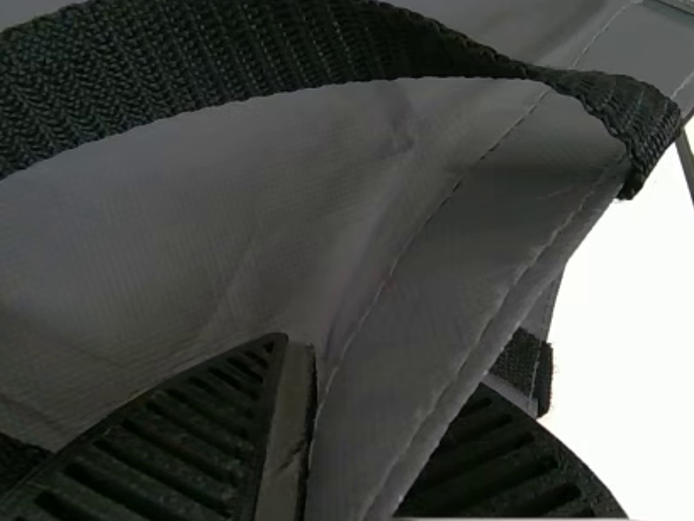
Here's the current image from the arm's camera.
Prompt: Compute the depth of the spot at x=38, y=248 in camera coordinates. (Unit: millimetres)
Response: 184 millimetres.

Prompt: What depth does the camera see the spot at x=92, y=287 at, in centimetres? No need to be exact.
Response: 18 centimetres.

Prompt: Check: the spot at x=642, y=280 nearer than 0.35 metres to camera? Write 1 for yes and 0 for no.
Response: 0

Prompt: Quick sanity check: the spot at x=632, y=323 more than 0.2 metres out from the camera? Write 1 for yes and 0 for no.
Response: 1

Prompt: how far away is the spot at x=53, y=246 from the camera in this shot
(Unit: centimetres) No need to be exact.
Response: 18 centimetres.

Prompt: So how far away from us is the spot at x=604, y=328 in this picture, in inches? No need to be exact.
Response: 17 inches.

